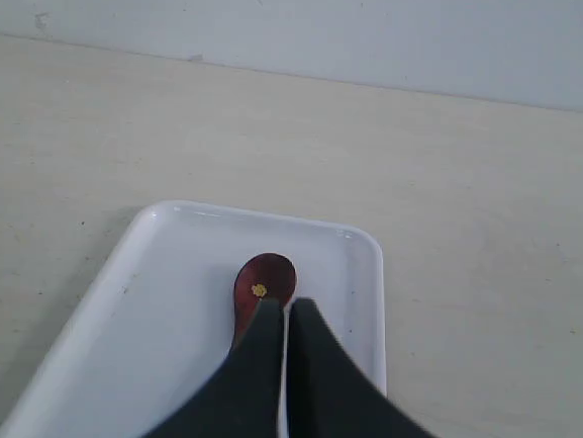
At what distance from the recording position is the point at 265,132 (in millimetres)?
550

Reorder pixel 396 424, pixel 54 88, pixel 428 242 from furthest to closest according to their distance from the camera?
pixel 54 88 → pixel 428 242 → pixel 396 424

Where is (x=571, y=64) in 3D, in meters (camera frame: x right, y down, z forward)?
(0.351, -0.194, 0.622)

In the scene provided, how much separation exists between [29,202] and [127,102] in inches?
7.84

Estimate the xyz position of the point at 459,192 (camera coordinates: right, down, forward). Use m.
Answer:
(0.163, -0.026, 0.485)

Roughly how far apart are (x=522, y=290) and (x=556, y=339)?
0.045 m

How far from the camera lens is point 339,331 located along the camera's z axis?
13.36 inches

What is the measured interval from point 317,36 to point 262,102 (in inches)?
4.69

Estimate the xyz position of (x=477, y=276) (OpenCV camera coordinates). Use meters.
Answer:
(0.146, 0.045, 0.393)

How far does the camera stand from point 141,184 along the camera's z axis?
0.453 meters

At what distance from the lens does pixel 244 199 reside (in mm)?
448

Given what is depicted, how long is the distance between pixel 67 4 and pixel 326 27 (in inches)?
13.22

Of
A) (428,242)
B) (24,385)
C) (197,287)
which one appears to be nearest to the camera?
(24,385)

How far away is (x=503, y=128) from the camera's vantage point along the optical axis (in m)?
0.603

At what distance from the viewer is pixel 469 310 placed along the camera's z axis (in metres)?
0.365

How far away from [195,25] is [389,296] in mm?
455

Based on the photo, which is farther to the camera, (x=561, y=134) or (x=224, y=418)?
(x=561, y=134)

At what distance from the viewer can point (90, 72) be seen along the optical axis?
629 mm

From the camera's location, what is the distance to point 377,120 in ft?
1.953

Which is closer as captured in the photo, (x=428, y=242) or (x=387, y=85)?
(x=428, y=242)

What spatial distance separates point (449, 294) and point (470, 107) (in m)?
0.356

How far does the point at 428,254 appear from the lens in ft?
1.343

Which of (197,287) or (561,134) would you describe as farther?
(561,134)
